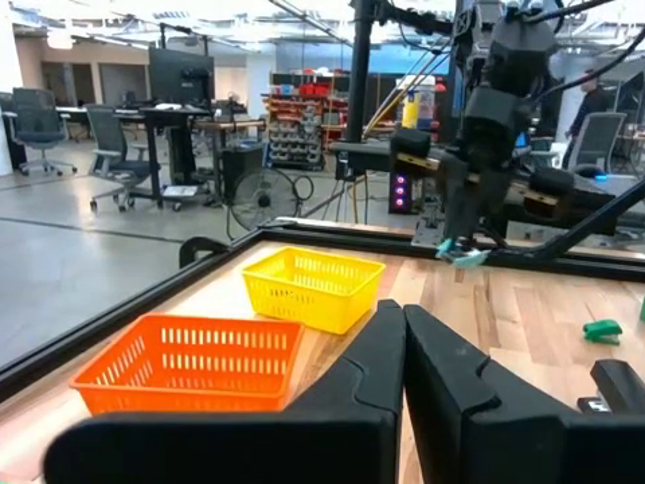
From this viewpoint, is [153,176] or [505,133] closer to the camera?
[505,133]

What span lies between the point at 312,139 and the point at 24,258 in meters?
2.422

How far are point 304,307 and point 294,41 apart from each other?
432.4cm

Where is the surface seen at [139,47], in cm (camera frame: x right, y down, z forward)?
(-188.6, -201.3, 469.2)

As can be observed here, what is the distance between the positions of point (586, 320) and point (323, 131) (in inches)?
149.07

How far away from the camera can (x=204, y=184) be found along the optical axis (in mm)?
4047

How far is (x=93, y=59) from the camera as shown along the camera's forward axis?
479.4cm

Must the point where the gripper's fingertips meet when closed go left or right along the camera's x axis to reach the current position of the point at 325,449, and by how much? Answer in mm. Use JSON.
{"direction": "left", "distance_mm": 20}

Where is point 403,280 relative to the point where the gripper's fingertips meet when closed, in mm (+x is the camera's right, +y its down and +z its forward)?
(113, 42, 592)

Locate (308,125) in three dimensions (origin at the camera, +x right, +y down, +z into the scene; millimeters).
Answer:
(-123, -1091, 4128)

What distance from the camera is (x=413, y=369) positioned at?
0.279 feet

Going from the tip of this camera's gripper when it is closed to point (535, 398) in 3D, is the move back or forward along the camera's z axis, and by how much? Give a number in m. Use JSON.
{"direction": "back", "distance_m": 0.049}

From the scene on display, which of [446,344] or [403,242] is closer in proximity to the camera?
[446,344]

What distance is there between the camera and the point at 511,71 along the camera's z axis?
1.253 ft

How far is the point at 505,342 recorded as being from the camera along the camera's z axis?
52.1 centimetres

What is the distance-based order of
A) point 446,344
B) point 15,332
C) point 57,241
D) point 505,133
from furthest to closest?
point 57,241 → point 15,332 → point 505,133 → point 446,344

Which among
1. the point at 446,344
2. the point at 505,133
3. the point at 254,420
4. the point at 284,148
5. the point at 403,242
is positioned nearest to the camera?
the point at 254,420

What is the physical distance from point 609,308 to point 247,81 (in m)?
4.487

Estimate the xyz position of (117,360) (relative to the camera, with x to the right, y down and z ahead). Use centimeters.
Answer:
(-17.3, 10.1, 38.5)

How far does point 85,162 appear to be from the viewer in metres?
5.063

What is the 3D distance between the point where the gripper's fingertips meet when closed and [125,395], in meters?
0.294

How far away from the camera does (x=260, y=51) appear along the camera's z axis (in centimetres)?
444.4

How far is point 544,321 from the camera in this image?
1.854 ft

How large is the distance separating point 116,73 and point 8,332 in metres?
3.611

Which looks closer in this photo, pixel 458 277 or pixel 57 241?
pixel 458 277

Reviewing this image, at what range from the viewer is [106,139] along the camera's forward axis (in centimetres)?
379.3

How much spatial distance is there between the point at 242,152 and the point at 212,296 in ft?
10.730
